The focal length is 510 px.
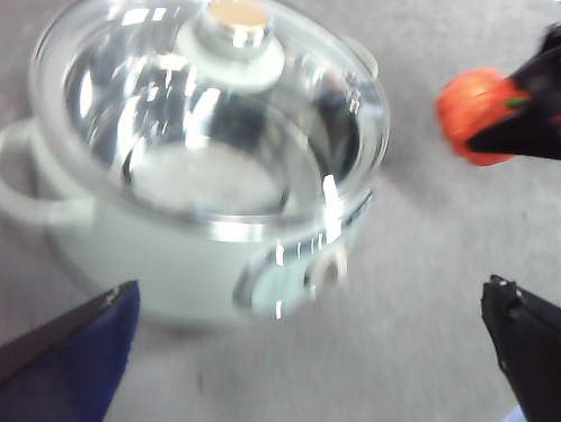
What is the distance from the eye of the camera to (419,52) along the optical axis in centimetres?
70.6

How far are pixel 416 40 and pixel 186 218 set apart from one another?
22.12 inches

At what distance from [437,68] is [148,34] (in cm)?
44.1

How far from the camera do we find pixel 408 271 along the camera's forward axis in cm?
47.8

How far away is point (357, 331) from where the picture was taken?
43.1cm

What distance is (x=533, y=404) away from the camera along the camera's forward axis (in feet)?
0.35

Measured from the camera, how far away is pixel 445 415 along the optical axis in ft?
1.33

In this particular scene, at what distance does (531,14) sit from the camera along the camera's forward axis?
0.87m

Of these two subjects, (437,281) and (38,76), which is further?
(437,281)

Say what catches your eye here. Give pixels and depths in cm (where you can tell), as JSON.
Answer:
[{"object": "pot", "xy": [187, 226], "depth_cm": 29.1}, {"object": "pumpkin", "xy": [474, 115]}, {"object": "lid", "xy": [205, 106]}]

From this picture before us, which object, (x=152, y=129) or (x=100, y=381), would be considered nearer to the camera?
(x=100, y=381)

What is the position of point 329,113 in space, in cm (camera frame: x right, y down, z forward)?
(4.0, -8.0, 41.2)

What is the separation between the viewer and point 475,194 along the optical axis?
559 millimetres

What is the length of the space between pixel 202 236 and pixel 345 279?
0.20 m

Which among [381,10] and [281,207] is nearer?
[281,207]

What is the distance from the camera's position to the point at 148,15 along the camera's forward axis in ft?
1.28

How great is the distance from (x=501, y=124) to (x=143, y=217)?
326 millimetres

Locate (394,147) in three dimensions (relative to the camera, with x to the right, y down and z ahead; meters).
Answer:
(0.131, -0.073, 0.575)
